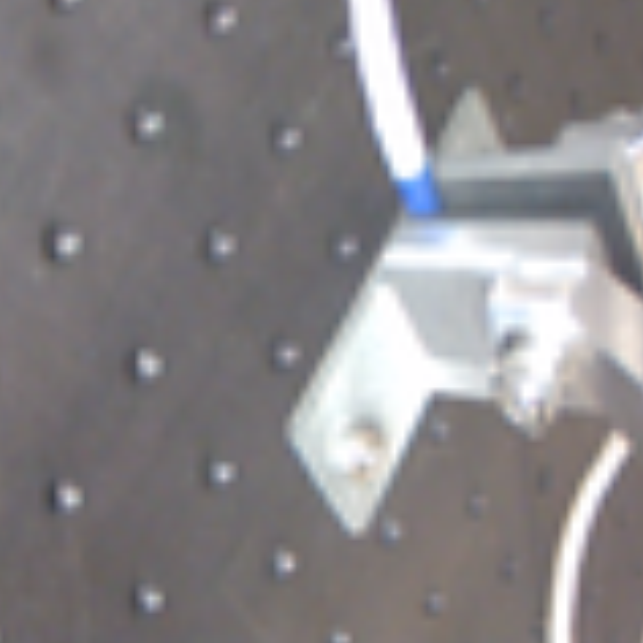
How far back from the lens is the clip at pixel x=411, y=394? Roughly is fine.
21 cm

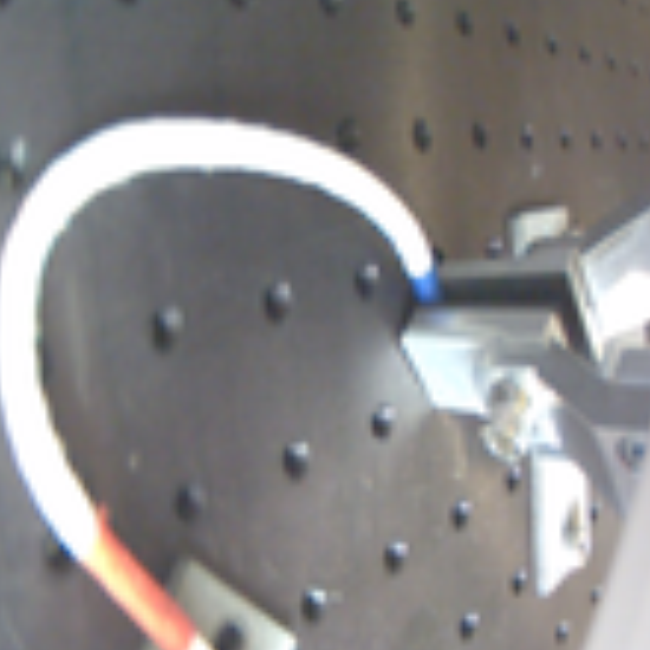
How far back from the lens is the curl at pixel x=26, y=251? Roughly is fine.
9 cm

